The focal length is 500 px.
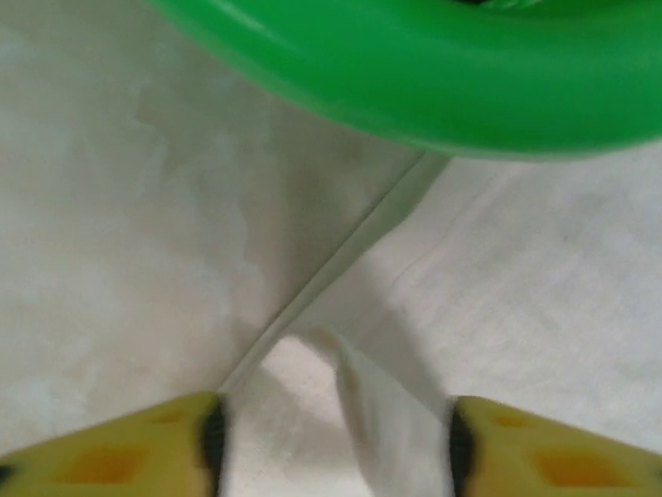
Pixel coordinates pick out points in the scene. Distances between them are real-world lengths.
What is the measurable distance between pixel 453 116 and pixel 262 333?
0.343 feet

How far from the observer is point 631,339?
167 mm

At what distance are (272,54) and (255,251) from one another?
9.7cm

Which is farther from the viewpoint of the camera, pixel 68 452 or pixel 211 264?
pixel 211 264

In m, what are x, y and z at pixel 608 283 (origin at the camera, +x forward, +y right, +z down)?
(0.164, 0.093, 0.012)

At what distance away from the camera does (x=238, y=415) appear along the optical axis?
0.472 ft

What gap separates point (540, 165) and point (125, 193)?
0.415ft

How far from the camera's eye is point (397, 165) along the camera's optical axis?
150 mm

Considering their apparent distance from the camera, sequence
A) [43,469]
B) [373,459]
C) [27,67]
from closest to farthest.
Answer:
[43,469]
[27,67]
[373,459]

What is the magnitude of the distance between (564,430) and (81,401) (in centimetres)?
12.1

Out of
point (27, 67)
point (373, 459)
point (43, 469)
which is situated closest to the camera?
point (43, 469)

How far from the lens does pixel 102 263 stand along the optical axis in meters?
0.14

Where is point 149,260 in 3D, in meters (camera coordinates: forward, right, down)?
(0.138, -0.050, 0.003)

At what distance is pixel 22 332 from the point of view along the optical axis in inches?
5.21

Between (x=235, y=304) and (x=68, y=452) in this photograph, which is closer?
(x=68, y=452)

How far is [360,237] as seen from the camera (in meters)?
0.15

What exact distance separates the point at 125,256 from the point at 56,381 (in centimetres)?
3.8

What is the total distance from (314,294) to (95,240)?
0.06 m

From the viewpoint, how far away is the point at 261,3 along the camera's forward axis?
1.88 inches

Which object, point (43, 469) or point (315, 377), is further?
point (315, 377)

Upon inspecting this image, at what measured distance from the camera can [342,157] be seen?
0.15 metres

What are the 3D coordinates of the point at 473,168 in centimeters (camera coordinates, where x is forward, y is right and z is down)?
(15.4, 4.4, -2.5)

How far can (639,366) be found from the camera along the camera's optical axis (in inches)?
6.61
